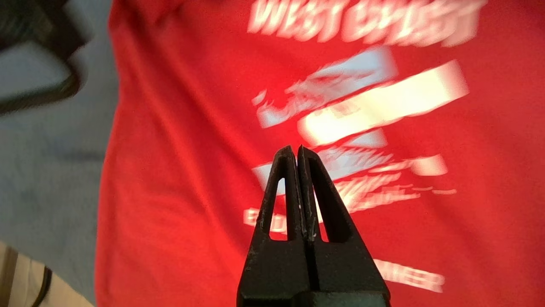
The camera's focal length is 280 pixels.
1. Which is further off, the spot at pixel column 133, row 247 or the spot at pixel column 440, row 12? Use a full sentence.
Between the spot at pixel column 133, row 247 and the spot at pixel column 440, row 12, the more distant from the lens is the spot at pixel column 133, row 247.
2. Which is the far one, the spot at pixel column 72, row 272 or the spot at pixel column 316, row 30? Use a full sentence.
Comparing the spot at pixel column 316, row 30 and the spot at pixel column 72, row 272, the more distant object is the spot at pixel column 72, row 272.
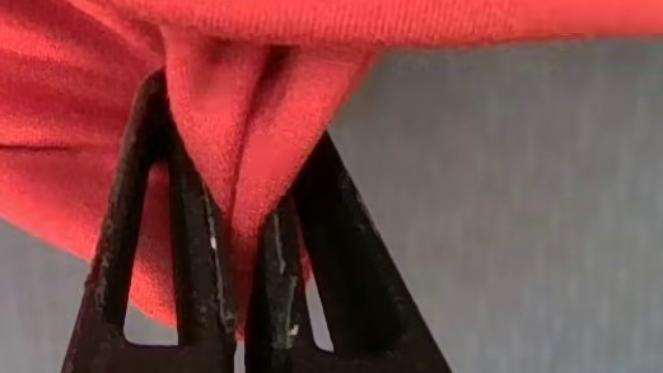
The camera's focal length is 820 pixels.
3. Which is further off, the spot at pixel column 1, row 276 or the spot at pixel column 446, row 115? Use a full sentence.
Between the spot at pixel column 1, row 276 and the spot at pixel column 446, row 115, the more distant from the lens is the spot at pixel column 1, row 276.
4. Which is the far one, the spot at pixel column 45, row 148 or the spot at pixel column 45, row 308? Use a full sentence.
Comparing the spot at pixel column 45, row 308 and the spot at pixel column 45, row 148, the more distant object is the spot at pixel column 45, row 308.
